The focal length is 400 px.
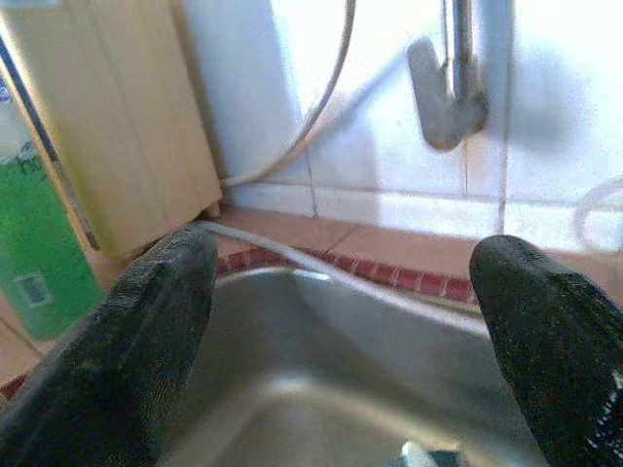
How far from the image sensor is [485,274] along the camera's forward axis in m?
0.092

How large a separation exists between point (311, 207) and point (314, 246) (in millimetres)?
69

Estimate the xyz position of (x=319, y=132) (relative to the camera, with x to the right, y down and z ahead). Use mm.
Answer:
(9, -91, 380)

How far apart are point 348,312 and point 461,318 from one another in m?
0.099

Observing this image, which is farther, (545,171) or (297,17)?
(297,17)

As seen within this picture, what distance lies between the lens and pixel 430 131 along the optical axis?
24.5cm

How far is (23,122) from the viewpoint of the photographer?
0.876 feet

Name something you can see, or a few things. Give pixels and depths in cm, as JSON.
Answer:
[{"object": "faucet", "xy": [450, 83], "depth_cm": 25.6}]

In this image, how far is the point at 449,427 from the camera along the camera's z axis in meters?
0.310

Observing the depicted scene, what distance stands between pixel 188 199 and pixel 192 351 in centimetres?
35.9

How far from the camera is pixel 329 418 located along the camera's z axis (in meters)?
0.366

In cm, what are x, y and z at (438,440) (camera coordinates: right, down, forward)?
(10.4, 17.5, 31.4)

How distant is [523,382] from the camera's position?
77 mm

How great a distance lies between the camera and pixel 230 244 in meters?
0.401

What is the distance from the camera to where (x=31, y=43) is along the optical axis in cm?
29.3

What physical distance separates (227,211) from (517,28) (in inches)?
13.57

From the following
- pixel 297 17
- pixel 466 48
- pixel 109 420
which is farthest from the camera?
pixel 297 17
